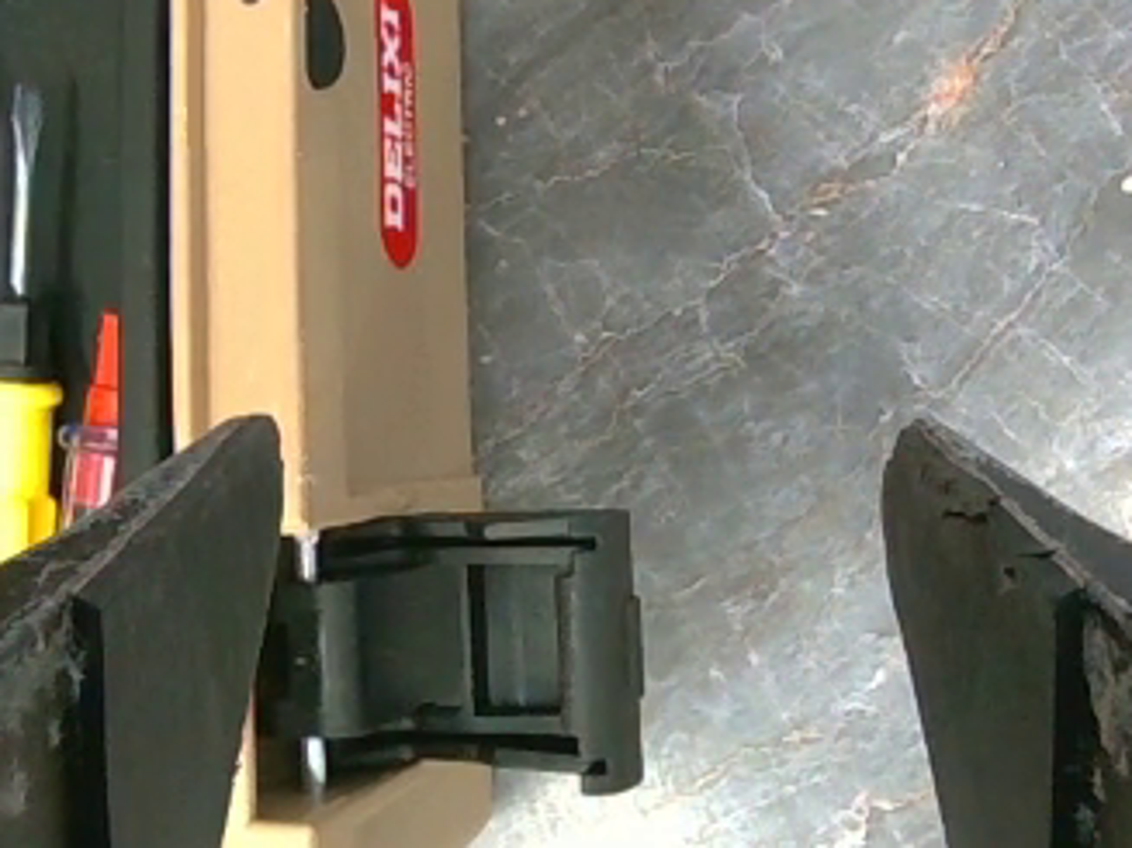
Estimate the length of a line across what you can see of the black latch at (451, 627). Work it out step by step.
Real size ≈ 4.7 cm
Edge pixels: (451, 517), (451, 759)
Apparent size = 759 - 517 = 242 px
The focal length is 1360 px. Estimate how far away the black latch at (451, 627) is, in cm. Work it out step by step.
Depth = focal length · real size / apparent size = 1360 · 4.7 / 242 = 26.4 cm
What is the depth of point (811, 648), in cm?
38.1
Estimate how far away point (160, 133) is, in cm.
25.7
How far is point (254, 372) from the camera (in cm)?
24.5
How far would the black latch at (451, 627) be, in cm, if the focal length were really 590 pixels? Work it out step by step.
Depth = focal length · real size / apparent size = 590 · 4.7 / 242 = 11.5 cm
